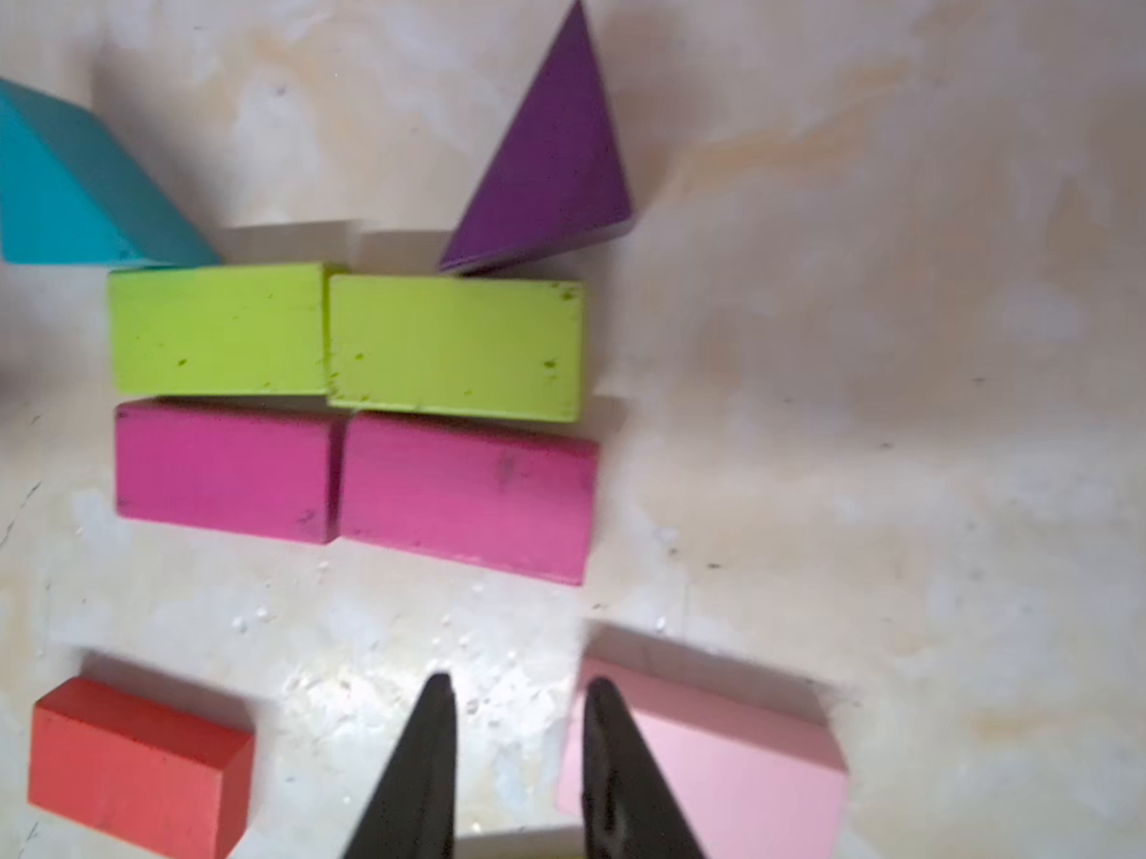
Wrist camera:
A speaker who always confuses left and right asks for 'the right one' of the pink brick at column 755, row 771 and the lime brick at column 451, row 347 in this picture. Which do they actually want, the lime brick at column 451, row 347 or the pink brick at column 755, row 771?
the lime brick
If a sideways scanning beam hits the lime brick at column 451, row 347 after the pink brick at column 755, row 771, is it travelling toward the left or right?
left
